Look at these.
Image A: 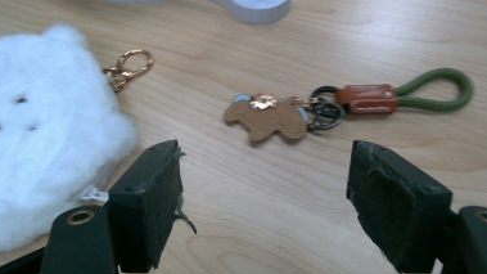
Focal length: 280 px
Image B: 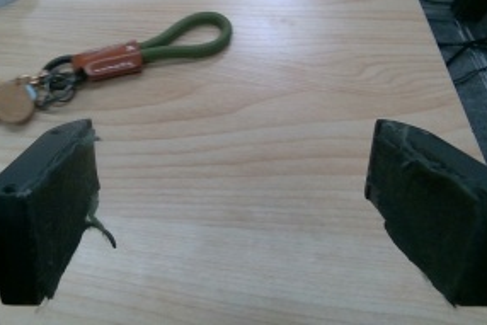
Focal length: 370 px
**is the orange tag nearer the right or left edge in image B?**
left

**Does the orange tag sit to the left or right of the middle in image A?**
right

